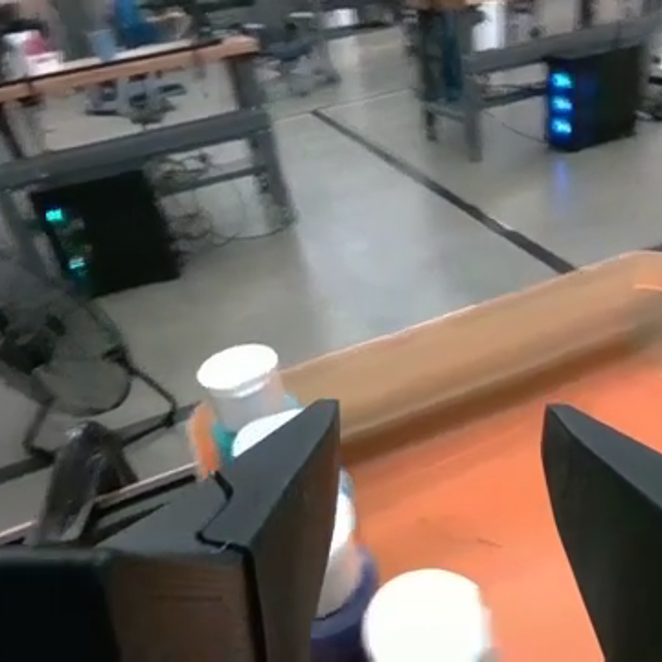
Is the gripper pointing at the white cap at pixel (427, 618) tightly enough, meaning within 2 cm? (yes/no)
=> No
